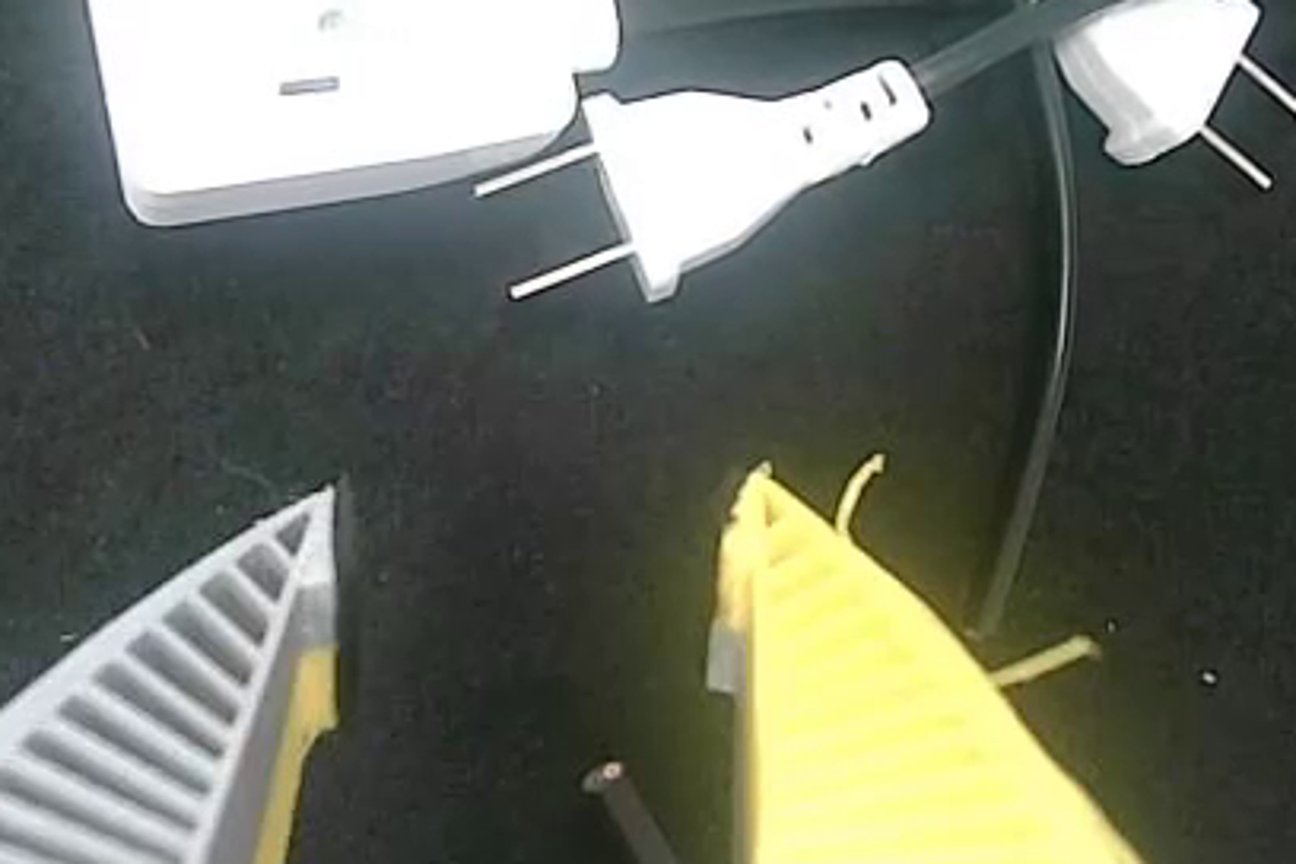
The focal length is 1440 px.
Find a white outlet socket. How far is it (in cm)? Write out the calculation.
Pixel: (325, 46)
Edge pixels: (99, 75), (615, 1)
Span in the image = √((615 − 99)² + (75 − 1)²) = 521 px
Physical span ≈ 5.6 cm
Distance from the camera = focal length × physical span / span in the image = 1440 × 5.6 / 521 = 15.5 cm
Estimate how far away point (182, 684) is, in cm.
11.0
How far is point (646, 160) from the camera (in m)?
0.163
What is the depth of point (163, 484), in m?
0.162
